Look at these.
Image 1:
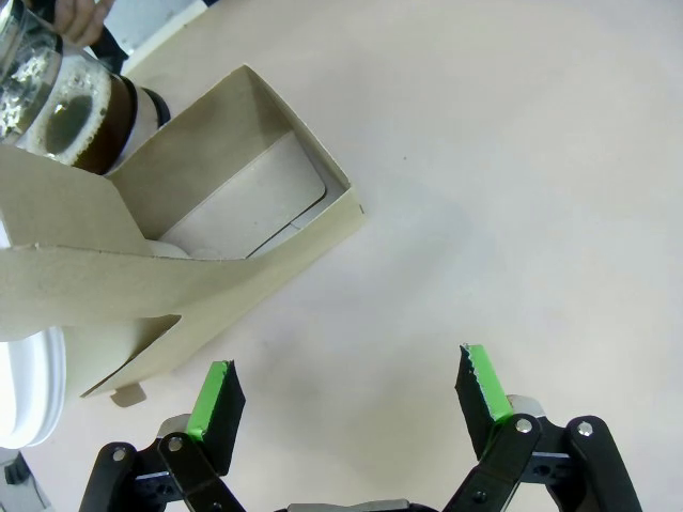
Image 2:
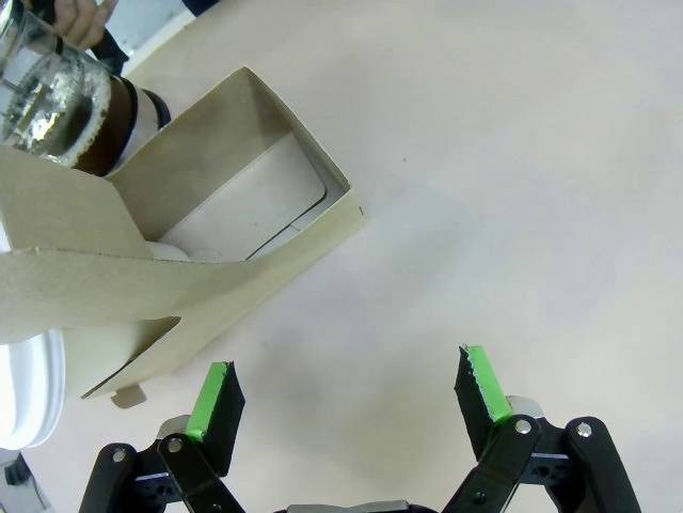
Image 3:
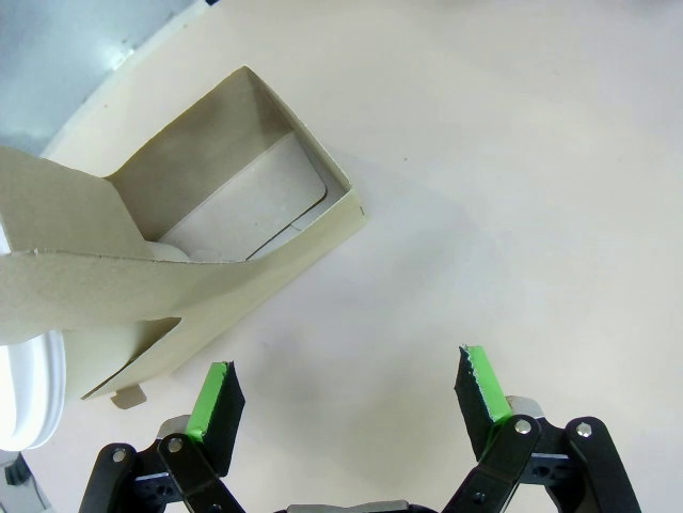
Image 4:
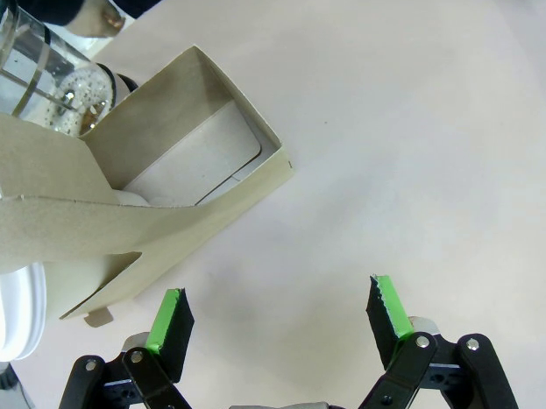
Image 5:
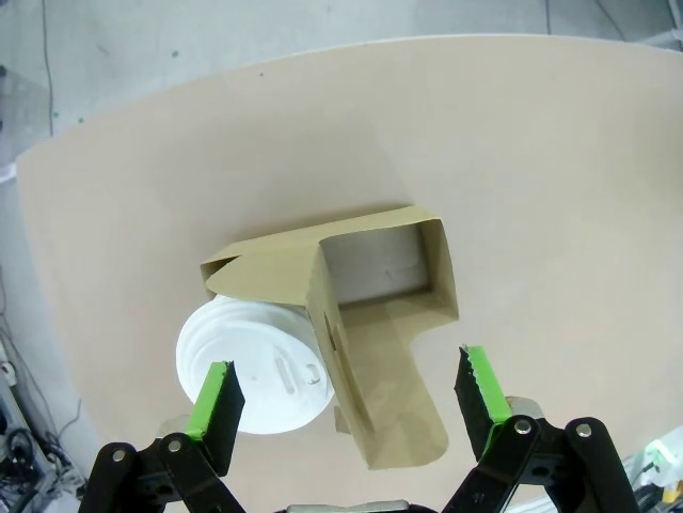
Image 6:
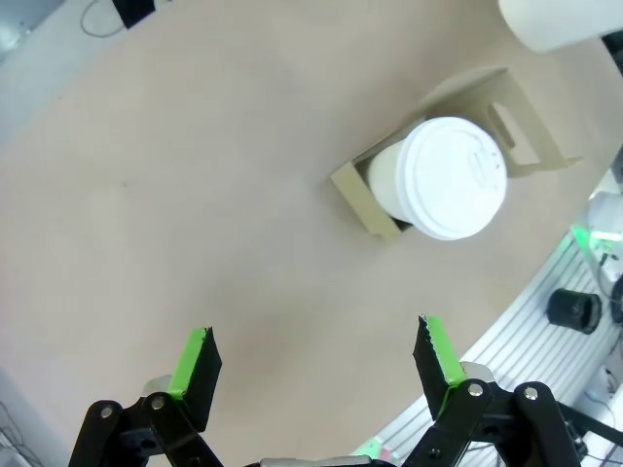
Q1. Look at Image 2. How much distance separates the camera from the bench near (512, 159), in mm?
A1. Estimated at 234 millimetres.

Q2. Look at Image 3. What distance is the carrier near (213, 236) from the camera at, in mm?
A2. That's 258 millimetres.

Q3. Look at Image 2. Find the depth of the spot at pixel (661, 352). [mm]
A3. It's 205 millimetres away.

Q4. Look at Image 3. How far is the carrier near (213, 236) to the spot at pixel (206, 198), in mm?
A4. Estimated: 29 millimetres.

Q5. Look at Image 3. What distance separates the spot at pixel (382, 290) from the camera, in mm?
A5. Roughly 239 millimetres from the viewpoint.

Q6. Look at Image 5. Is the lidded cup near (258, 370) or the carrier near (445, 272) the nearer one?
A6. Looks like the lidded cup.

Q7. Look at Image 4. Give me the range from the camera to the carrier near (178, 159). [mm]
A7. 259 millimetres.

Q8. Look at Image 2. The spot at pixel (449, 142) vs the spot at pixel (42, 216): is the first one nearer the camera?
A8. nope

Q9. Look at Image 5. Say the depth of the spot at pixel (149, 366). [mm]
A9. The spot at pixel (149, 366) sits about 378 millimetres away.

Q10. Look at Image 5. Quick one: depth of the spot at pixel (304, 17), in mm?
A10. About 1053 millimetres from the camera.

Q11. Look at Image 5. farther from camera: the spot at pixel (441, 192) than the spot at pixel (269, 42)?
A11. nope

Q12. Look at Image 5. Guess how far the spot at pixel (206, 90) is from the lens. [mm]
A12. Maybe 328 millimetres.

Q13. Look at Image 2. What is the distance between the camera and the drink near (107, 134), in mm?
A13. The depth is 210 millimetres.

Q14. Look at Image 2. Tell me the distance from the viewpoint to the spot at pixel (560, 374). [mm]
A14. The depth is 217 millimetres.

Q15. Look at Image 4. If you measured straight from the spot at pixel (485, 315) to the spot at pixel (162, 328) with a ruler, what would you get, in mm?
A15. It comes to 244 millimetres.

